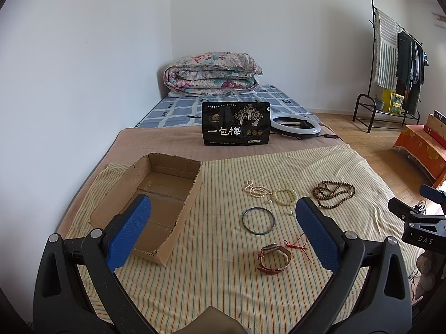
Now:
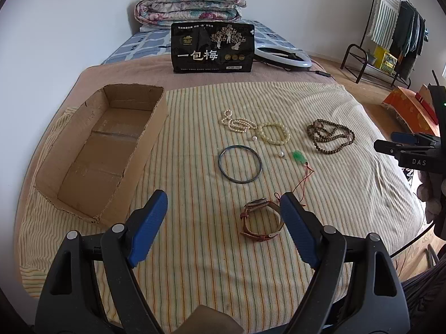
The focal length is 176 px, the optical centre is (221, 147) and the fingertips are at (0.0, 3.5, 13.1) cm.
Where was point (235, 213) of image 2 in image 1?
[254, 254]
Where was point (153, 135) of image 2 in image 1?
[192, 198]
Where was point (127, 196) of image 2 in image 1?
[173, 241]
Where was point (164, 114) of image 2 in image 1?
[200, 182]
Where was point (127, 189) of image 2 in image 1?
[174, 237]
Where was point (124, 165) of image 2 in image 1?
[174, 219]
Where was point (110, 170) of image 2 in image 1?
[156, 221]
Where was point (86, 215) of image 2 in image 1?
[142, 250]
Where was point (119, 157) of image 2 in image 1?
[164, 212]
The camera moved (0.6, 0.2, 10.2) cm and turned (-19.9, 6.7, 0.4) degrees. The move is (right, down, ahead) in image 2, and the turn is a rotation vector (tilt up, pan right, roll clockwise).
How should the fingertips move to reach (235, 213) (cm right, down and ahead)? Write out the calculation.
Match in image 1: (254, 254)
Lens distortion: too large to triangulate
Depth ≈ 22.6 cm
Right of the camera ≈ 1.8 cm
Down from the camera ≈ 9.0 cm
Offset = (right, down, depth) - fingertips = (1.8, 9.0, 22.6) - (0.0, 3.5, 13.1) = (1.8, 5.5, 9.5) cm
Would closing now pinch that exact spot? no
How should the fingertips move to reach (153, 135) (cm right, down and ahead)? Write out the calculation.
Match in image 1: (192, 198)
Lens distortion: too large to triangulate
Depth ≈ 27.4 cm
Right of the camera ≈ -11.4 cm
Down from the camera ≈ -1.9 cm
Offset = (right, down, depth) - fingertips = (-11.4, -1.9, 27.4) - (0.0, 3.5, 13.1) = (-11.4, -5.4, 14.3) cm
Would closing now pinch that exact spot? no
